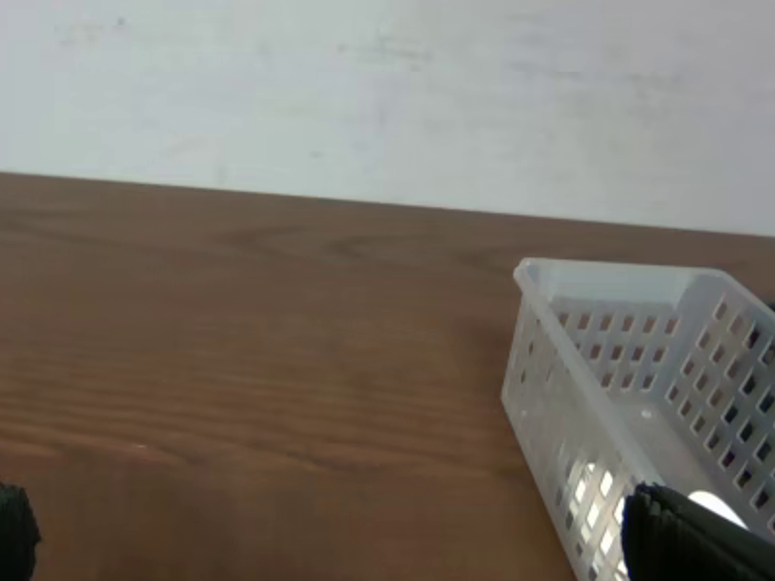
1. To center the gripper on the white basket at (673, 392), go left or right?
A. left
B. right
B
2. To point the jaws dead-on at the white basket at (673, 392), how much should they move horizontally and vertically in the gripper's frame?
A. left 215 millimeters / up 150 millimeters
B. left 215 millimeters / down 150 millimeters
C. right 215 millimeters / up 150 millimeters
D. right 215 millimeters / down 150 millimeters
D
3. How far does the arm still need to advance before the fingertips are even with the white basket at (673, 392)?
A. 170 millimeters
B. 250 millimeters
B
